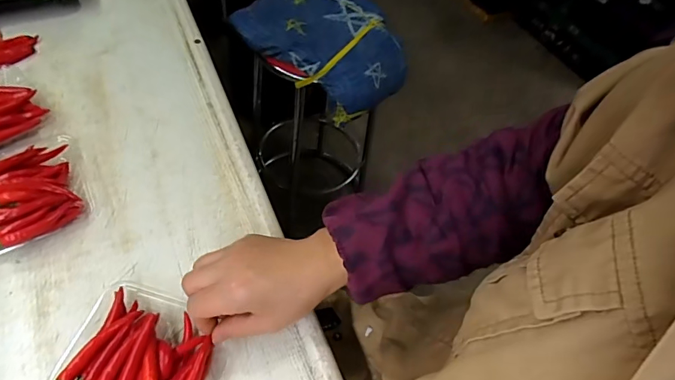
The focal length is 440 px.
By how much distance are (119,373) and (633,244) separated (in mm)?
332

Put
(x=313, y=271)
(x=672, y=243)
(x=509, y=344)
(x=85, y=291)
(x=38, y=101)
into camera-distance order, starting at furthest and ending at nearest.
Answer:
(x=38, y=101) → (x=85, y=291) → (x=313, y=271) → (x=509, y=344) → (x=672, y=243)

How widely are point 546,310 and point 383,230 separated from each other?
0.15 m

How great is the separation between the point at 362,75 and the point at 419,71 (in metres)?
1.41

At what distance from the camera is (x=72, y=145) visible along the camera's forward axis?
47.7cm

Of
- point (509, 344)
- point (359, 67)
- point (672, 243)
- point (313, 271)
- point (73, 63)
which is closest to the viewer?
point (672, 243)

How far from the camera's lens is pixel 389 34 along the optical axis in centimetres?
103.7

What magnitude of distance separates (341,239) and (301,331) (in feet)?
0.34

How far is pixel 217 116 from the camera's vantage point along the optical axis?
534 millimetres

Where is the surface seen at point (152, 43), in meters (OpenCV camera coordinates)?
(-0.263, -0.206, 0.628)

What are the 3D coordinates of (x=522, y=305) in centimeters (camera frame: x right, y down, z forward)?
(8.8, 5.5, 21.0)

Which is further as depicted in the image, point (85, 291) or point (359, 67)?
point (359, 67)

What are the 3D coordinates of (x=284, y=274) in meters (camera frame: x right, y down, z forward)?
(-0.040, 0.063, 0.323)

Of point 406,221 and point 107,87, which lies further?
point 107,87

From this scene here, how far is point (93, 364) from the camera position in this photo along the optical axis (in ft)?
1.07

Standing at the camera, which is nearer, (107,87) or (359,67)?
(107,87)

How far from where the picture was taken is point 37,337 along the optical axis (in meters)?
0.36

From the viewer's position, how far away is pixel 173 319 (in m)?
0.38

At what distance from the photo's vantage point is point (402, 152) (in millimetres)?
1679

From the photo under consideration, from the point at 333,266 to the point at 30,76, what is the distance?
0.48m

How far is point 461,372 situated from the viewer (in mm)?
229

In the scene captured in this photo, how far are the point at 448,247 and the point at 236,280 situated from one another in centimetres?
16.3

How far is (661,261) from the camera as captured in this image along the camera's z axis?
167mm
